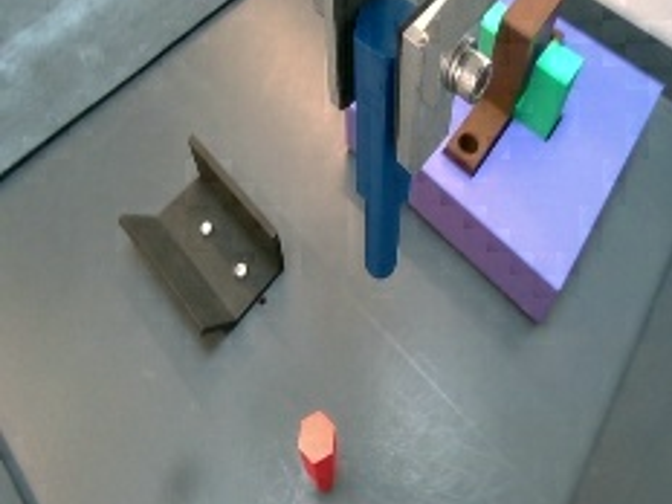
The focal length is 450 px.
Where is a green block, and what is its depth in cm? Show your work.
Pixel: (554, 73)
Edges: (531, 81), (565, 96)
Apparent size = √((565 - 531)² + (96 - 81)²) = 37 px
True size ≈ 3.1 cm
Depth = focal length × true size / apparent size = 450 × 3.1 / 37 = 37.7 cm
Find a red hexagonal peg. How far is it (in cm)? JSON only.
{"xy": [317, 433], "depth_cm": 26.4}
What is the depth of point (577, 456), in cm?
35.6
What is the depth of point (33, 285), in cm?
40.8
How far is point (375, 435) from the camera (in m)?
0.360
